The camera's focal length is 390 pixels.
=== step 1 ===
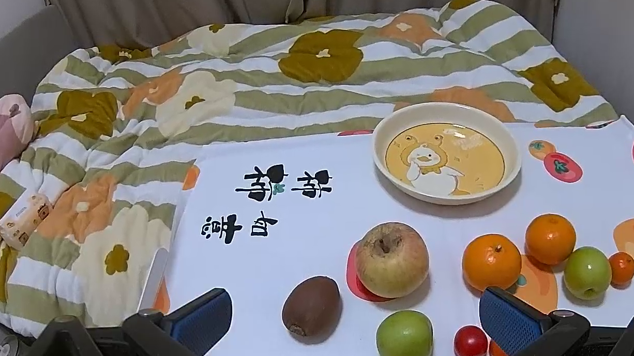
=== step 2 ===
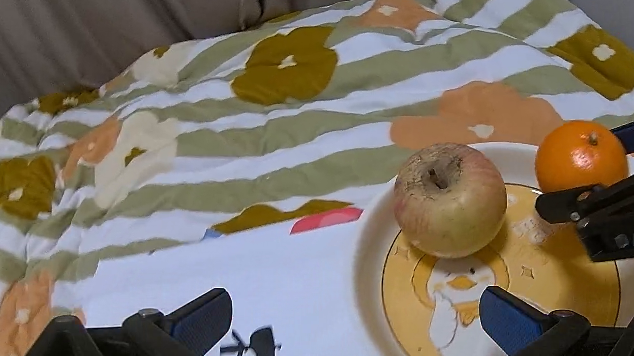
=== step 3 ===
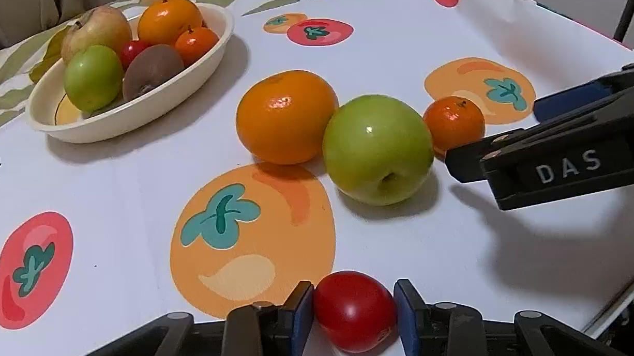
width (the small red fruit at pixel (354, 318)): 0.028m.
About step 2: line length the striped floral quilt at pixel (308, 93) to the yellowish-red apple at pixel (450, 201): 0.606m.
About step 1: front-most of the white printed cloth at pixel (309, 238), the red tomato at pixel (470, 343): The red tomato.
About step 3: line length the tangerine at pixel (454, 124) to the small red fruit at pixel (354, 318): 0.124m.
